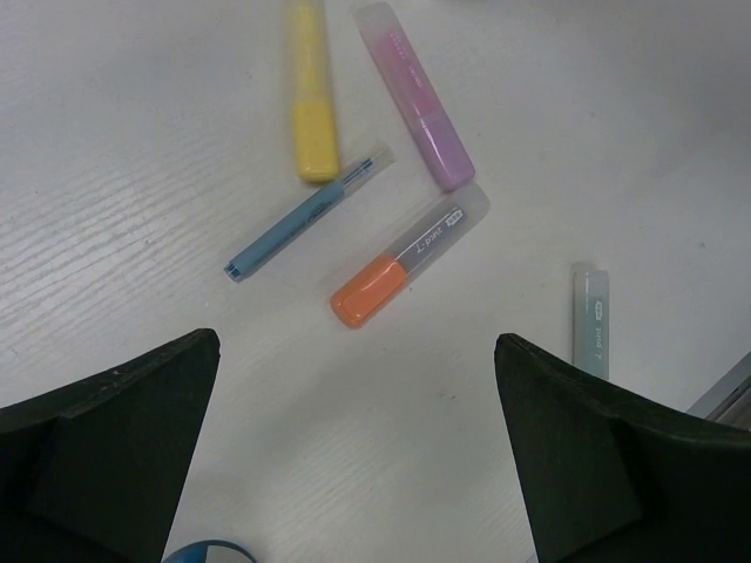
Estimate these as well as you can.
left or right the yellow marker located at column 313, row 123: left
the orange marker located at column 379, row 282/the blue pen located at column 356, row 175 closer to jaws: orange marker
the purple marker located at column 381, row 32 sideways distance from gripper (cm; positive means right): +1
